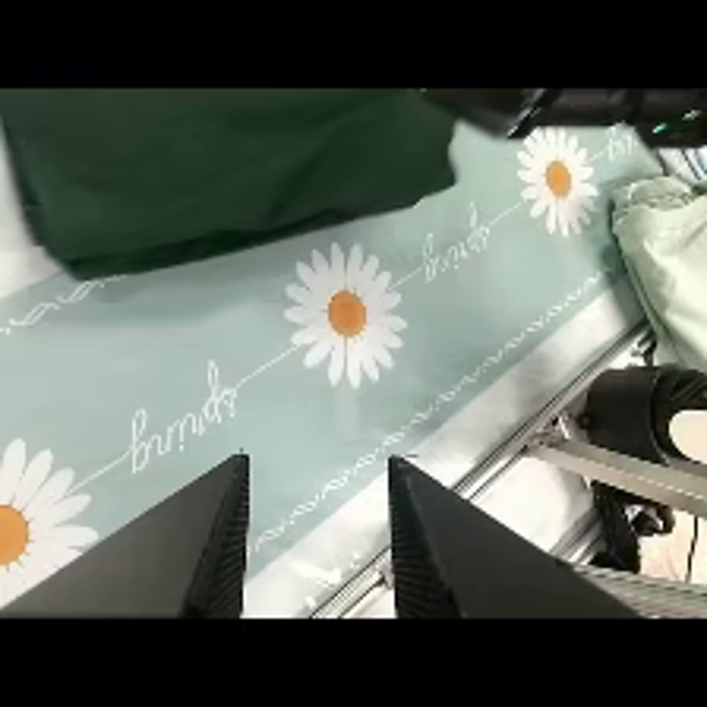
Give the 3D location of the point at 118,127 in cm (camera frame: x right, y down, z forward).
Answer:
(-14.3, -16.1, 51.3)

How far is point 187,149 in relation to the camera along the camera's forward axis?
1.772ft

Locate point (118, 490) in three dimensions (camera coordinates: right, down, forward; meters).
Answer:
(-0.141, 0.084, 0.508)

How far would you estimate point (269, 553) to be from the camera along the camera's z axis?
0.560m

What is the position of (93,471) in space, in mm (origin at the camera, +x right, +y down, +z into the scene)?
(-156, 70, 501)

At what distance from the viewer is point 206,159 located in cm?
54.7

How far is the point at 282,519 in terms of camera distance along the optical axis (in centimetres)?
56.9

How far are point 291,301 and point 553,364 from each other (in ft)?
0.969

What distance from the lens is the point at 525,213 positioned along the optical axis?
748mm

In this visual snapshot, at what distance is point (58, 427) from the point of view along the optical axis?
1.616 ft

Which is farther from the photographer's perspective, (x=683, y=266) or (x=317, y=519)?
(x=683, y=266)

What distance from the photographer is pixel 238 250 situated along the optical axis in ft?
1.890

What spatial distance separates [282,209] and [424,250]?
0.147 m

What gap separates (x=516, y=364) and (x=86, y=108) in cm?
43.4

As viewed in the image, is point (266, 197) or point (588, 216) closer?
point (266, 197)

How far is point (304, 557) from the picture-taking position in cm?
57.5

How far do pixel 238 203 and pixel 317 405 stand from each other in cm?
16.6

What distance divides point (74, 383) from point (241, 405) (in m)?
0.121

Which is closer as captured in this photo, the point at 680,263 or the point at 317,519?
the point at 317,519

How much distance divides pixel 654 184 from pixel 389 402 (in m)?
0.431

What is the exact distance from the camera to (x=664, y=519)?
747 millimetres
